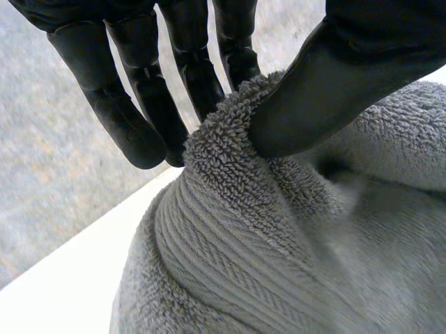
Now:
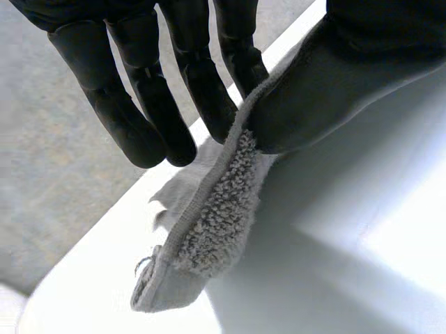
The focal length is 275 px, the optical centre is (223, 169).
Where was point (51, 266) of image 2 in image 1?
[10, 280]
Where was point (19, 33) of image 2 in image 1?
[25, 49]
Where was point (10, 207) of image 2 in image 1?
out of view
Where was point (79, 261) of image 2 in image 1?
[38, 284]
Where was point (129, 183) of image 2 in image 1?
[107, 208]
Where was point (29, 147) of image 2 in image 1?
[12, 160]
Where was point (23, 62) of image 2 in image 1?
[22, 78]
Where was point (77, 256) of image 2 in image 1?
[38, 276]
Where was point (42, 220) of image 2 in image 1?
[10, 234]
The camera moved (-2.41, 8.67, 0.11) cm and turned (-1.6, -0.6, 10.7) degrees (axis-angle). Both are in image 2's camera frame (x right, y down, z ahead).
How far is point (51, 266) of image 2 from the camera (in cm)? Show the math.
In image 1: (10, 280)
Lens distortion: small
With the camera's turn undone = (10, 280) rotated by (1.6, 0.6, -10.7) degrees = (40, 307)
Parallax in y = 307 - 266 = 41 px
Pixels from centre = 307 - 169 = 138 px
Depth = (focal length × move down - pixels from centre × move ahead) / parallax = (275 × 8.67 - 138 × 0.11) / 41 = (2384.25 - 15.18) / 41 = 2369.07 / 41 = 57.8 cm
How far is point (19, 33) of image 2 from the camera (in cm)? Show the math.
In image 1: (25, 49)
Lens distortion: small
With the camera's turn undone = (25, 49) rotated by (1.6, 0.6, -10.7) degrees = (8, 80)
Parallax in y = 80 - 33 = 47 px
Pixels from centre = 80 - 169 = -89 px
Depth = (focal length × move down - pixels from centre × move ahead) / parallax = (275 × 8.67 - (-89) × 0.11) / 47 = (2384.25 - (-9.79)) / 47 = 2394.04 / 47 = 50.9 cm
